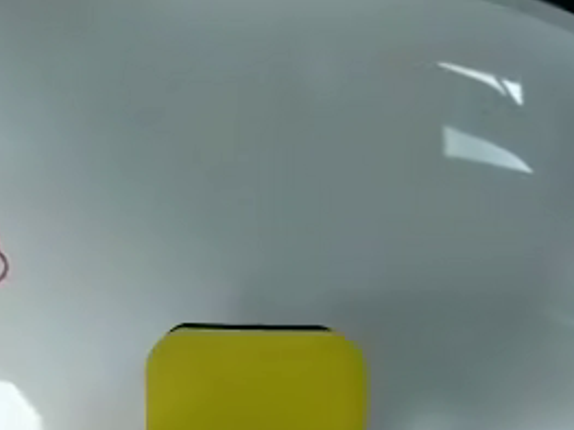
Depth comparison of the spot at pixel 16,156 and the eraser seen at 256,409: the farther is the spot at pixel 16,156.
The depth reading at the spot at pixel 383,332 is sixteen centimetres.
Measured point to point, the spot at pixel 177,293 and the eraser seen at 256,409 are eight centimetres apart.
